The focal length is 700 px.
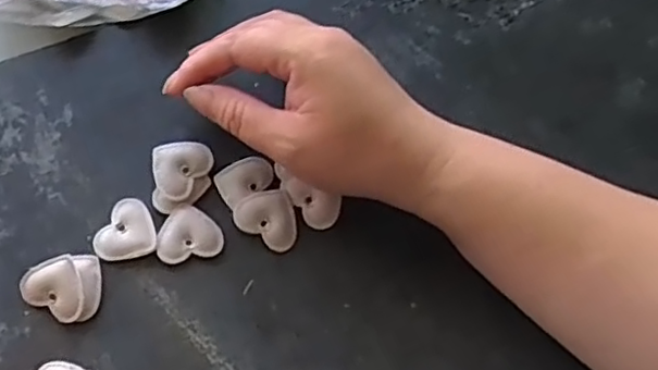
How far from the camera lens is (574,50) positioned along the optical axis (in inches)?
16.98

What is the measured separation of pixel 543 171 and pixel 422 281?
8.2cm

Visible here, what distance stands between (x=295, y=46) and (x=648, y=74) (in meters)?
0.227

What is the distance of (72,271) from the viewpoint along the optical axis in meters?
0.331

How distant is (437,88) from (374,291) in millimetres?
125

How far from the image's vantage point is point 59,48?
1.275ft

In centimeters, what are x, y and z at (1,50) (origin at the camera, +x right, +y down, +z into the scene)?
(-19.0, -7.8, 38.1)

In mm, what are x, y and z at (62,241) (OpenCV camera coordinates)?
(-138, 29, 348)

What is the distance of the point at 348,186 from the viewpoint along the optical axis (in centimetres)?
33.4

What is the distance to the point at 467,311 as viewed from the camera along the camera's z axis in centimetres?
36.8

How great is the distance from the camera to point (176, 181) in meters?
0.360

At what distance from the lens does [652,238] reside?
33.2 centimetres

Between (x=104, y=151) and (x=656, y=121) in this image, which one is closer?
(x=104, y=151)

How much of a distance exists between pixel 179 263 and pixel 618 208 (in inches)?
8.12

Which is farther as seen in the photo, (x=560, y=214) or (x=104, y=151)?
(x=104, y=151)

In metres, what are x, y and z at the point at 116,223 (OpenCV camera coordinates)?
(-0.110, 0.020, 0.353)

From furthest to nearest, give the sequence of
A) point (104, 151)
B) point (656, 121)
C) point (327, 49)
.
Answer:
point (656, 121) → point (104, 151) → point (327, 49)

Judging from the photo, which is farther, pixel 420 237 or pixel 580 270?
pixel 420 237

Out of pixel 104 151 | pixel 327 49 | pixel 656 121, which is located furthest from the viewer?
pixel 656 121

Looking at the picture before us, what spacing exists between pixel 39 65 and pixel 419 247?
0.235 metres

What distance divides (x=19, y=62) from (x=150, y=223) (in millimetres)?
128

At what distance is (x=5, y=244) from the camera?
1.128ft

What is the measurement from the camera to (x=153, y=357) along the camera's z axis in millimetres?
337
